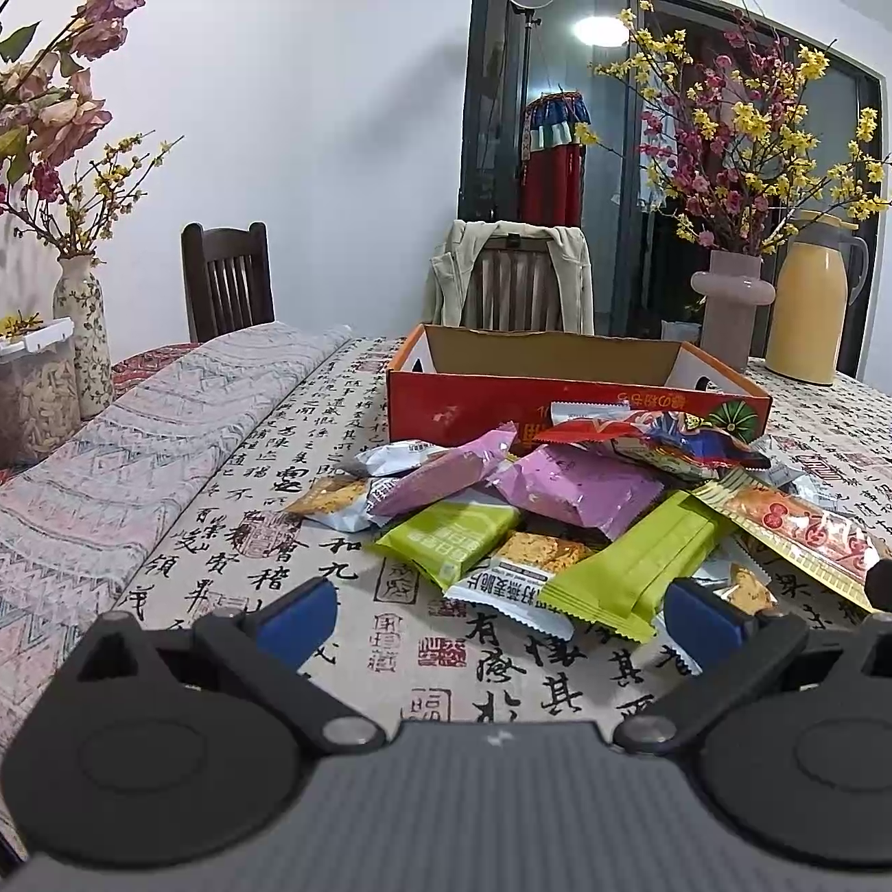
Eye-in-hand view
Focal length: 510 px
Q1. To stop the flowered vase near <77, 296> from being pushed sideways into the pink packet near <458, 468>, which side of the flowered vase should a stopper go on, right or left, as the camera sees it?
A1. right

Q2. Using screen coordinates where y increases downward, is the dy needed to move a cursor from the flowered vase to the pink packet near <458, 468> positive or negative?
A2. positive

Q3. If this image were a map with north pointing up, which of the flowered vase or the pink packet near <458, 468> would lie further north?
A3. the flowered vase

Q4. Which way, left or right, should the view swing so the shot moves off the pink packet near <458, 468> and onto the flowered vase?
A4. left

